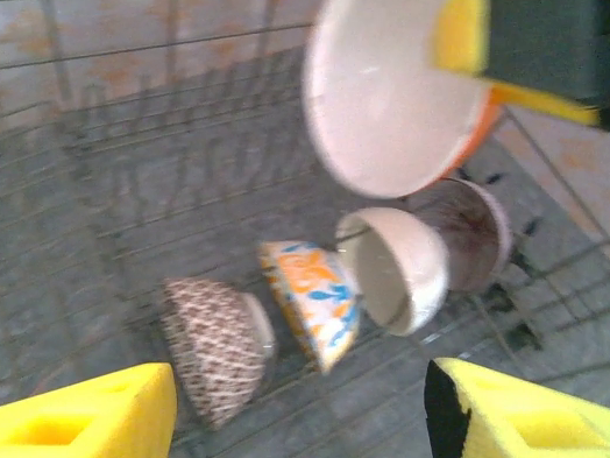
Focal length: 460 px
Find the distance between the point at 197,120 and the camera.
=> The picture puts the point at 197,120 at a depth of 54.0cm.
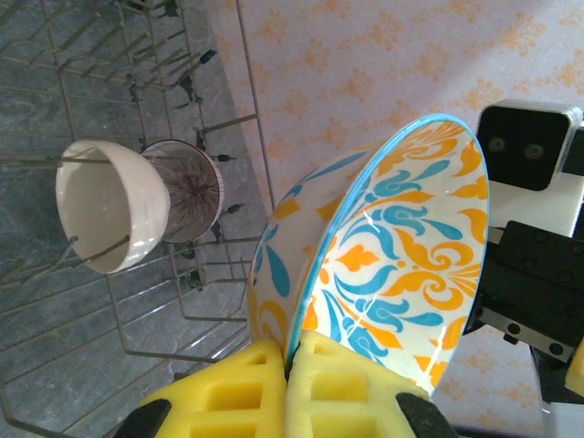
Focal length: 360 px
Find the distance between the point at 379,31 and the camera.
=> The picture puts the point at 379,31 at a depth of 58.7cm.
